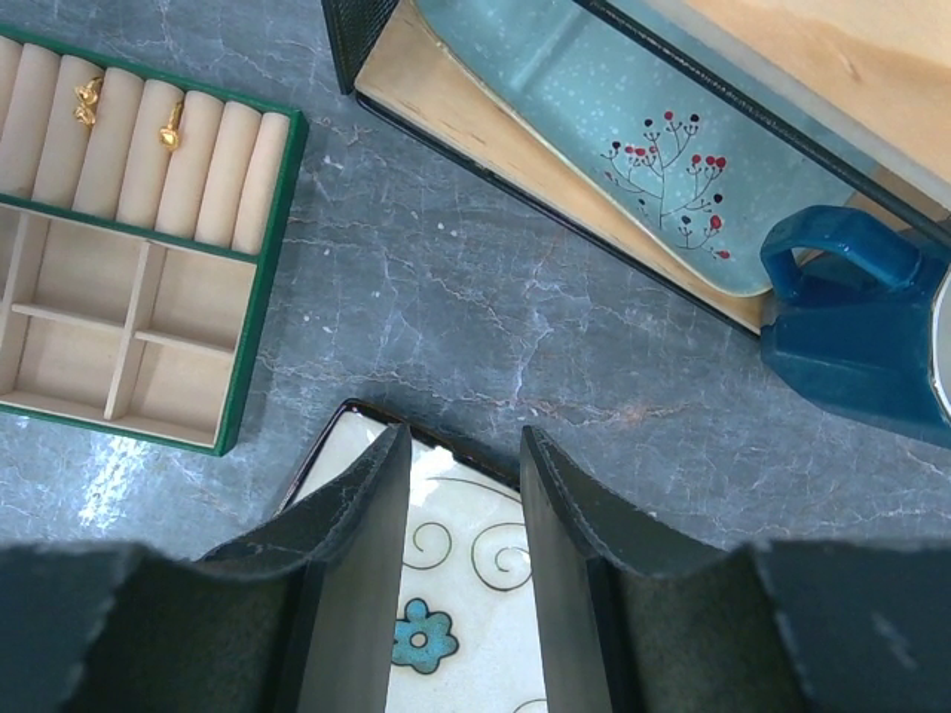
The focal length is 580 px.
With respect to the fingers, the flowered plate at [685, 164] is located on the right.
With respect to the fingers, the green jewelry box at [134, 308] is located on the left.
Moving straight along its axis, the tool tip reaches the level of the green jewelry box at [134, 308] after 9.7 centimetres.
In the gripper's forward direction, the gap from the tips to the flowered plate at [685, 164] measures 15.9 centimetres.
